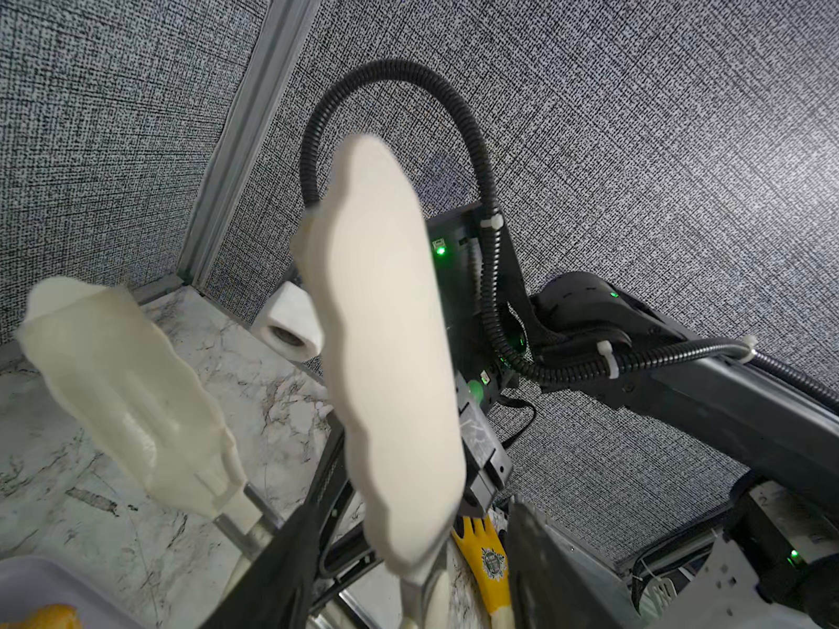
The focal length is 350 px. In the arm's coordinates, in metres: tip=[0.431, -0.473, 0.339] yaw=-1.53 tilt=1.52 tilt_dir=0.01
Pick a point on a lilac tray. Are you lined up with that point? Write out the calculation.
Lilac tray: pixel (22, 584)
Going straight down, the gripper lands at: (406, 525)
Offset right in the image ≈ -0.126 m
Offset up in the image ≈ 0.080 m, ignoring height (the point only appears below the landing spot because of the viewpoint)
Image right, in the arm's axes = (cos(yaw), sin(yaw)) = (cos(-1.53), sin(-1.53)) = (0.041, -0.999)
Image up, in the arm's axes = (-sin(yaw), cos(yaw)) = (0.999, 0.041)
Move = offset right * image right + offset up * image up = -0.126 * (0.041, -0.999) + 0.080 * (0.999, 0.041) = (0.075, 0.129) m
Goal = tip + move = (0.431, -0.473) + (0.075, 0.129) = (0.506, -0.344) m
Length of the move = sqrt(0.075^2 + 0.129^2) = 0.149 m
Lined up (within 0.02 m)? 0.149 >= 0.02, so no
